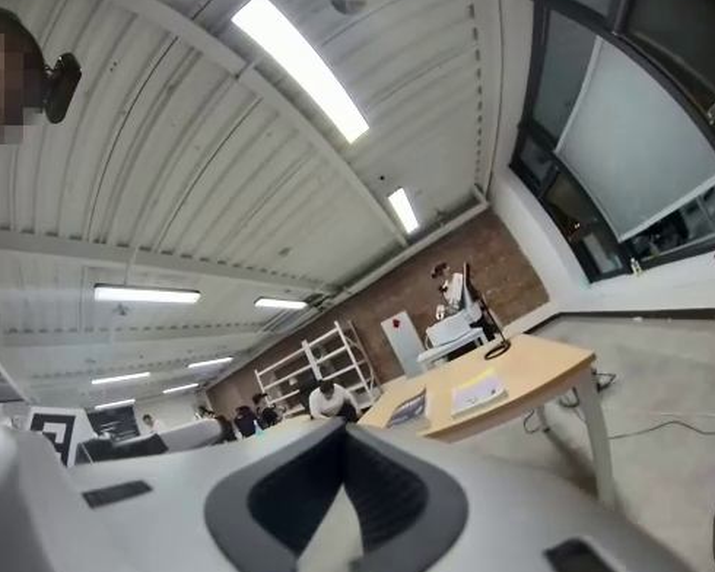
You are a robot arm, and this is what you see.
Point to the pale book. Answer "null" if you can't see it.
column 477, row 396
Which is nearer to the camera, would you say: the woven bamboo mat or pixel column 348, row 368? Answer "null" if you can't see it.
null
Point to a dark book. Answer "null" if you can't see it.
column 406, row 409
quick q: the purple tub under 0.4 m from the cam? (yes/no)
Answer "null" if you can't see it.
null
